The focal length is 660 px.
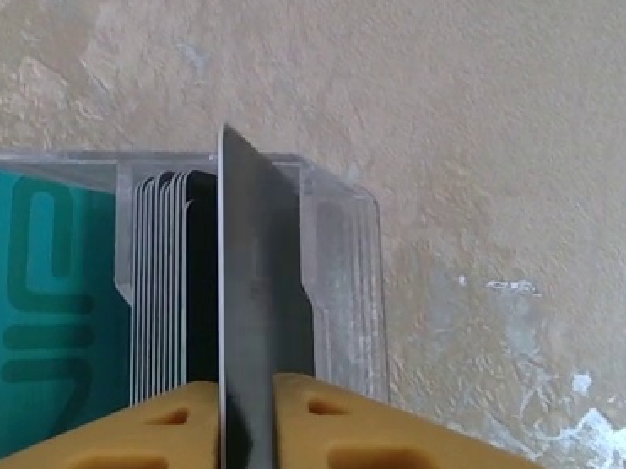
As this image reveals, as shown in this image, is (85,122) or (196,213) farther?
(85,122)

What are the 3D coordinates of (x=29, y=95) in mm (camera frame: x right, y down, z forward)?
(-77, -37, 168)

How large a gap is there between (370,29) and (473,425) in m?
0.10

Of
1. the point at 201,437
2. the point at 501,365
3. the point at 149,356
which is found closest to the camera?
the point at 201,437

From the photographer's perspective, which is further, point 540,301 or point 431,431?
point 540,301

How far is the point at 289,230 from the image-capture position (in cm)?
11.7

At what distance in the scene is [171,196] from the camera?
0.367 feet

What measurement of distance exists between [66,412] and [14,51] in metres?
0.10

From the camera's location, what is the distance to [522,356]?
16.4 cm

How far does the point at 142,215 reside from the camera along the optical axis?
0.367ft

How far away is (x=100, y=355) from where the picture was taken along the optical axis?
0.402ft

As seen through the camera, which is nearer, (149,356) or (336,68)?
(149,356)

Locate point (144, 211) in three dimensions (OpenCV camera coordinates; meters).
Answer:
(-0.029, -0.004, 0.112)

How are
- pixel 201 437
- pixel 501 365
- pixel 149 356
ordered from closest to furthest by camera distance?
1. pixel 201 437
2. pixel 149 356
3. pixel 501 365

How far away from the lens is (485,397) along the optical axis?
0.532 feet

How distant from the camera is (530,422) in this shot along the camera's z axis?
162mm

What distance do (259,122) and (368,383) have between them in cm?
7.0

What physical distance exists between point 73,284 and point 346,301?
0.226 ft

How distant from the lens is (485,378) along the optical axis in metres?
0.16

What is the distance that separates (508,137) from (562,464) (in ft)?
0.25

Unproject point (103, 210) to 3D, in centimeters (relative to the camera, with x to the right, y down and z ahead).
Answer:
(-4.1, -0.5, 12.6)

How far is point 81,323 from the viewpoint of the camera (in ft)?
0.39
